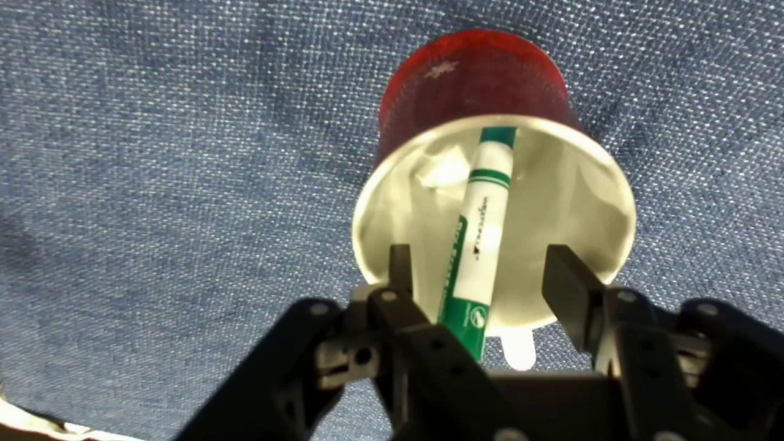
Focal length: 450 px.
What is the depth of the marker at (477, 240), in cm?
16.0
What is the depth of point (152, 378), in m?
0.37
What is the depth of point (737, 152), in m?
0.22
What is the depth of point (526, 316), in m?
0.17
